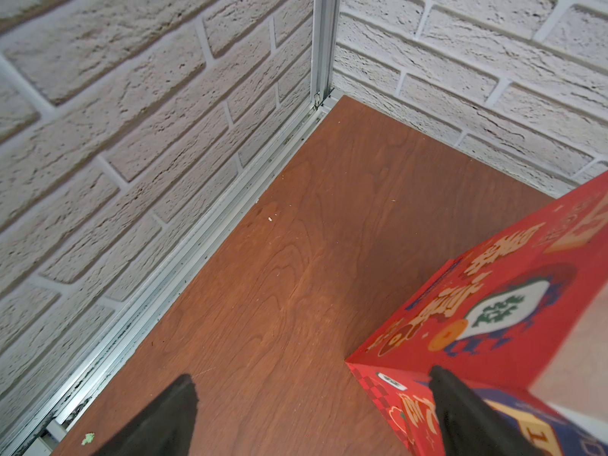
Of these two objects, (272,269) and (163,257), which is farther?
(163,257)

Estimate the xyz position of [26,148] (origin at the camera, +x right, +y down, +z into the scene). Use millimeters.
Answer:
(-208, -57, 204)

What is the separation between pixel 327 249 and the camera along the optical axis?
14.93 inches

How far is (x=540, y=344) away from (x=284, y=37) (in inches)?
17.82

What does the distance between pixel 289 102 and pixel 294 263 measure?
30.9cm

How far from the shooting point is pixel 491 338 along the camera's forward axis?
11.1 centimetres

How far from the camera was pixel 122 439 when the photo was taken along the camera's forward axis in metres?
0.07

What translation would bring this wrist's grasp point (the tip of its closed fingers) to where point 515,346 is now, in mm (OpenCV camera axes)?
(78, -8, 1)

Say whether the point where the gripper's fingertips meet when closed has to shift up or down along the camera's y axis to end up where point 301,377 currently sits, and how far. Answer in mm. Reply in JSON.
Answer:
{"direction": "down", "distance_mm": 119}

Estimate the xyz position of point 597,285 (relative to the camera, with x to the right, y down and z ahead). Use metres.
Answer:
(0.109, 0.020, 0.088)

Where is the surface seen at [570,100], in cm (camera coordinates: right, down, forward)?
(37.2, -16.7, 33.8)

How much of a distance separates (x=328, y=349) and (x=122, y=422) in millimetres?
245

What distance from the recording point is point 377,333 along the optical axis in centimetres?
30.2

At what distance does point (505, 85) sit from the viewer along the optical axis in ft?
1.22

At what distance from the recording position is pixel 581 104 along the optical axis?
0.33 metres

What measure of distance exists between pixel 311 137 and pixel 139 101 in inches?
10.85

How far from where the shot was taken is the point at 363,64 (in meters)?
0.48

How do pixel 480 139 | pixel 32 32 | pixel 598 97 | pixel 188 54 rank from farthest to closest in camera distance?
pixel 480 139 → pixel 598 97 → pixel 188 54 → pixel 32 32

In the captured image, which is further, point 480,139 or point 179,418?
point 480,139

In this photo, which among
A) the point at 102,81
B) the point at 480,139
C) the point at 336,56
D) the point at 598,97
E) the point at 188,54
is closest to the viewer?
the point at 102,81

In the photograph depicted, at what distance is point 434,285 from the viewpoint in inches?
11.65

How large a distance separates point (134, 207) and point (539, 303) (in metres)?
0.37

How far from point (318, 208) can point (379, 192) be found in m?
0.11

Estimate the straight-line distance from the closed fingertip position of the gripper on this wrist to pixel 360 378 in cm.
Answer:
23.0

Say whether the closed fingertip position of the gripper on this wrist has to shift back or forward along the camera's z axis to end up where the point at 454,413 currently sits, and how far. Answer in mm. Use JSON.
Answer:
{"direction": "back", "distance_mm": 20}

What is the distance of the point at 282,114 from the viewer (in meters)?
0.51

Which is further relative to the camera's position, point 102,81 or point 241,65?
point 241,65
